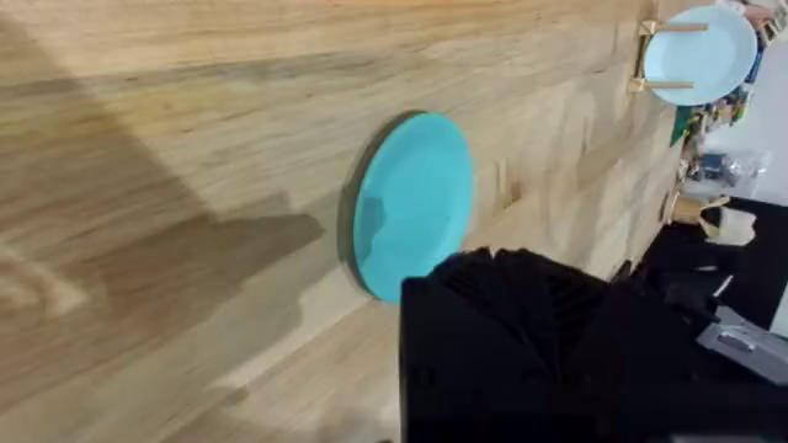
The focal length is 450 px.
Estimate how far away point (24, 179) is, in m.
0.126
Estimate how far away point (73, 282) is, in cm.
14.2
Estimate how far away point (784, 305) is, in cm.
224.4
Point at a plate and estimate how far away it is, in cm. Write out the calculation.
Location: (414, 201)
Edge pixels: (391, 302), (434, 115)
Span in pixels = √((434 - 391)² + (302 - 115)²) = 192 px
True span ≈ 11.3 cm
Depth = focal length × true span / span in pixels = 450 × 11.3 / 192 = 26.5 cm
